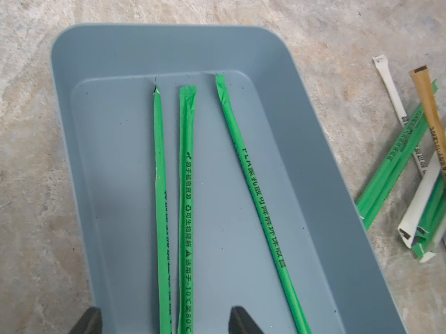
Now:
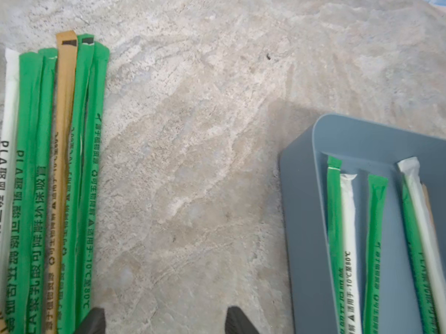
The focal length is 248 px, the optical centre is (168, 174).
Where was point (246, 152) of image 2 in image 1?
[23, 98]
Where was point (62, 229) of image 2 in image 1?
out of view
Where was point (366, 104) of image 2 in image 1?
[182, 15]
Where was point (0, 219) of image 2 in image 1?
out of view
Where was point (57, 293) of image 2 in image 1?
out of view
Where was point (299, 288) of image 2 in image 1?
[88, 225]
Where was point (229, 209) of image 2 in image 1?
[4, 166]
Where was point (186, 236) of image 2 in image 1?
out of view
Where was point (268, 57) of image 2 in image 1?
out of view
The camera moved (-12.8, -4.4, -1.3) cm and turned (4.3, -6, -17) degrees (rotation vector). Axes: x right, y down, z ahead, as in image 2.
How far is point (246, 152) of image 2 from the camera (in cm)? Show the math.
Match in image 1: (23, 98)
Lens distortion: small
Without the rotation = (23, 98) rotated by (-4.3, 6, 17) degrees = (82, 88)
Parallax in x = 82 - 246 = -164 px
Pixels from centre = 82 - 168 = -86 px
Depth = (focal length × move right - pixels from centre × move ahead) / parallax = (248 × (-12.8) - (-86) × (-1.3)) / (-164) = (-3174.4 - 111.8) / (-164) = -3286.2 / (-164) = 20.0 cm
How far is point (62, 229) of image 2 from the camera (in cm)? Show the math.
Match in image 1: out of view, so can't triangulate
Depth by eye ≈ 14.4 cm
